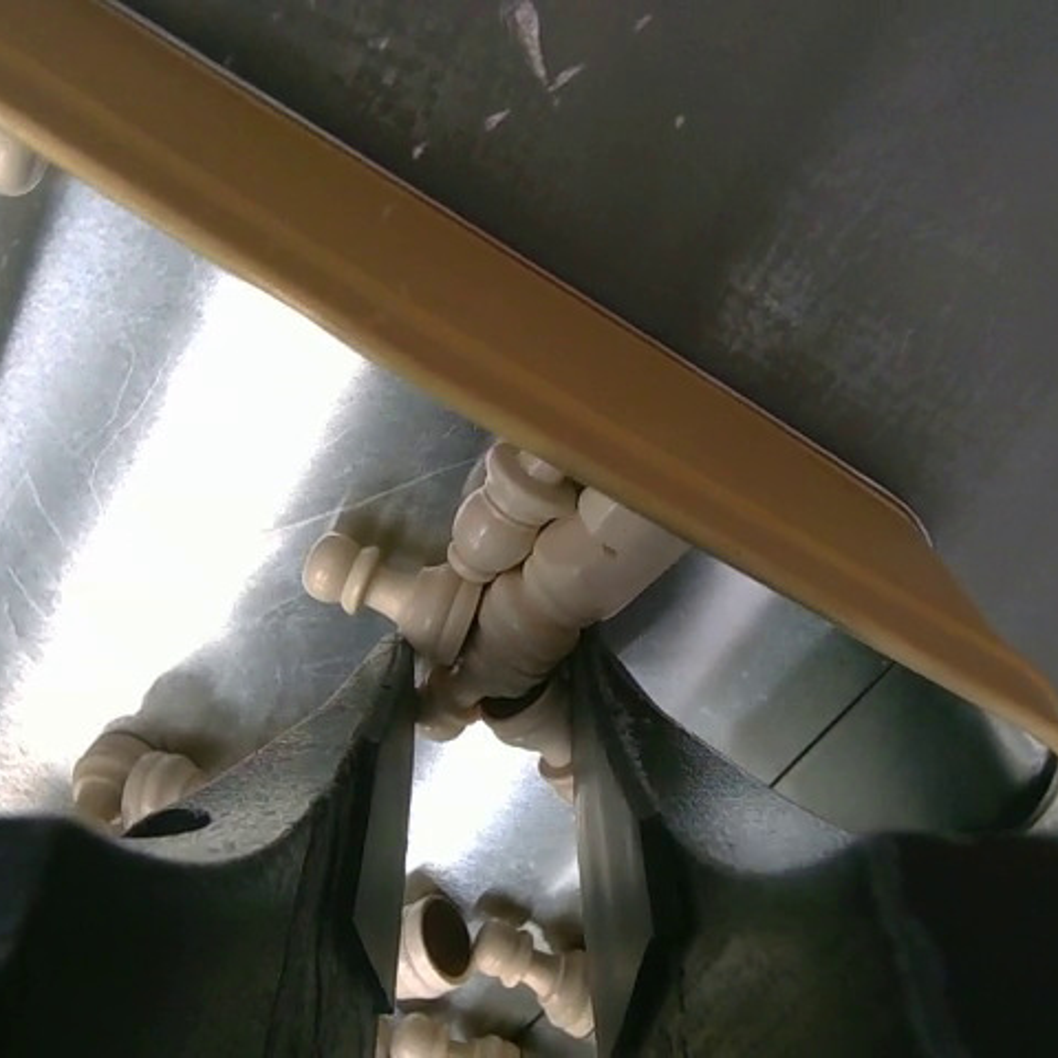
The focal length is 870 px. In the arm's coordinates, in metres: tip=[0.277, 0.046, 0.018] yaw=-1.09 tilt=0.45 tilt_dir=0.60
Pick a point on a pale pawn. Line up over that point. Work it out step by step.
Pale pawn: pixel (428, 605)
Spot straight below the gripper: (498, 653)
Offset right in the picture ≈ -0.010 m
Offset up in the picture ≈ 0.013 m
Picture right, in the arm's axes = (cos(yaw), sin(yaw)) = (cos(-1.09), sin(-1.09)) = (0.462, -0.887)
Picture up, in the arm's axes = (-sin(yaw), cos(yaw)) = (0.887, 0.462)
Move = offset right × picture right + offset up × picture up = -0.010 × (0.462, -0.887) + 0.013 × (0.887, 0.462) = (0.007, 0.015) m
Target = tip + move = (0.277, 0.046) + (0.007, 0.015) = (0.284, 0.061) m
Length of the move = √(0.007² + 0.015²) = 0.017 m
Lined up before the move (within 0.02 m)? 0.017 < 0.02, so yes
